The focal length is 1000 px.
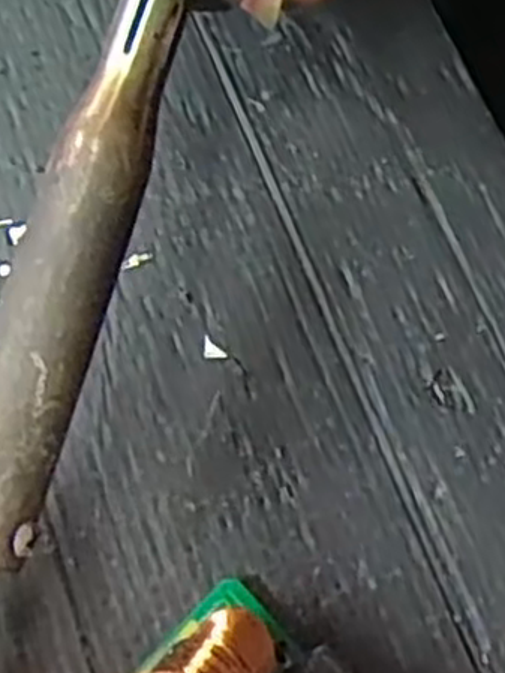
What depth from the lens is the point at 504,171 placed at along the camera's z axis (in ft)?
0.89

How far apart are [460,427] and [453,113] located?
8.5 cm

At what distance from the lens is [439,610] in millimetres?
243

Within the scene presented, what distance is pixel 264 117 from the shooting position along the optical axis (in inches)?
10.63

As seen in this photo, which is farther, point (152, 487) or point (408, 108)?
point (408, 108)

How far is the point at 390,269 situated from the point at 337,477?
54mm

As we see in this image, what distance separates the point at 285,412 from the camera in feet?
0.82

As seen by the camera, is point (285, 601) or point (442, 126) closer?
point (285, 601)

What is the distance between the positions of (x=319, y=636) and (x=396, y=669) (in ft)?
0.06

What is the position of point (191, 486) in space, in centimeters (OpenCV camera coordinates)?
(-1.5, 3.5, 24.5)

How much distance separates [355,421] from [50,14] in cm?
14.1

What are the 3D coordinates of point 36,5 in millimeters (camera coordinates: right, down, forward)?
(-62, -95, 274)

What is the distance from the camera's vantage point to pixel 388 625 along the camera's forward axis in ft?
0.79

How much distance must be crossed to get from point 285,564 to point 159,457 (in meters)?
0.04

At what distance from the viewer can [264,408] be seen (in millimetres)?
250

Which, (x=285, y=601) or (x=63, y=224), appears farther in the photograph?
(x=285, y=601)

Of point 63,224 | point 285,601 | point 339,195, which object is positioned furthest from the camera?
point 339,195

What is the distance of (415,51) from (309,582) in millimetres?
145

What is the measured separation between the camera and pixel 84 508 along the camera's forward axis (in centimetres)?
24.3

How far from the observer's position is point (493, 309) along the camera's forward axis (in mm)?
262

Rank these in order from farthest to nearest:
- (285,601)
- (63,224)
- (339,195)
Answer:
(339,195) > (285,601) > (63,224)

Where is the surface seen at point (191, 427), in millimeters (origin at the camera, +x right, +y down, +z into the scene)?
(-15, 21, 248)

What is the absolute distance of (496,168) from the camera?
0.27 meters
